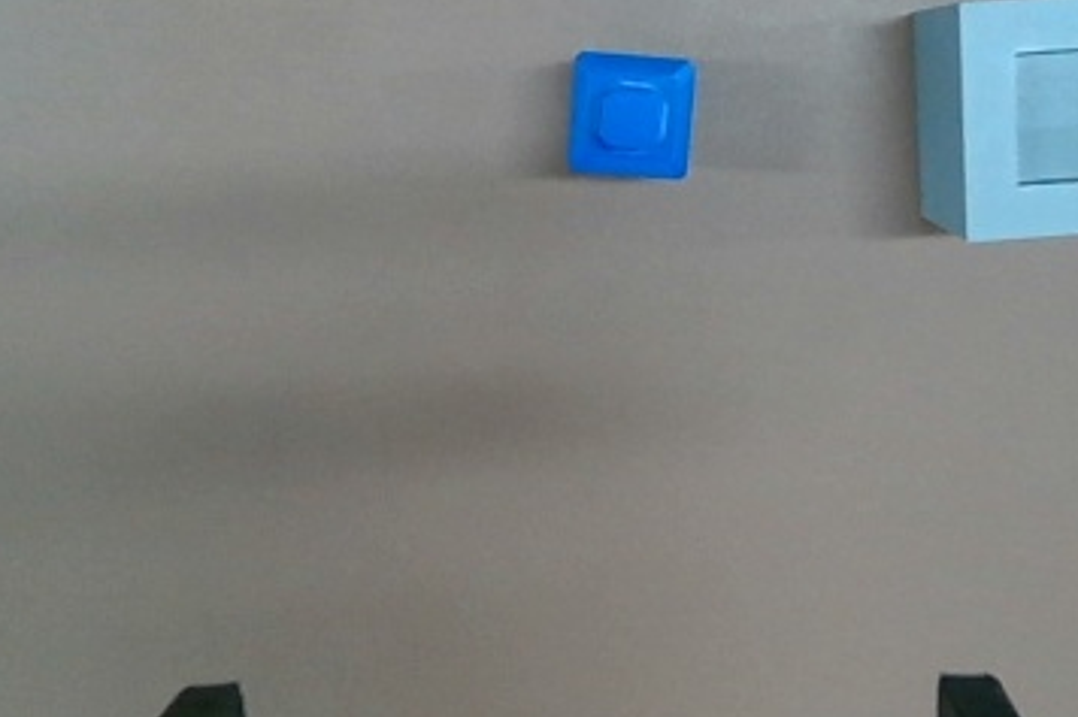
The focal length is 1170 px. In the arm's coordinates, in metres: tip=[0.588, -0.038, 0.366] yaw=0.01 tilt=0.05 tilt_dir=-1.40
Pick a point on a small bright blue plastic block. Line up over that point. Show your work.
Small bright blue plastic block: at (634, 104)
Spot straight below the gripper: (652, 247)
Offset right in the image ≈ -0.003 m
Offset up in the image ≈ 0.065 m
Image right, in the arm's axes = (cos(yaw), sin(yaw)) = (cos(0.01), sin(0.01)) = (1.000, 0.010)
Image up, in the arm's axes = (-sin(yaw), cos(yaw)) = (-0.010, 1.000)
Move = offset right × image right + offset up × image up = -0.003 × (1.000, 0.010) + 0.065 × (-0.010, 1.000) = (-0.004, 0.065) m
New position = tip + move = (0.588, -0.038) + (-0.004, 0.065) = (0.584, 0.027) m
Length of the move = √((-0.004)² + 0.065²) = 0.065 m
Lined up before moving (within 0.02 m)? 0.065 ≥ 0.02, so no
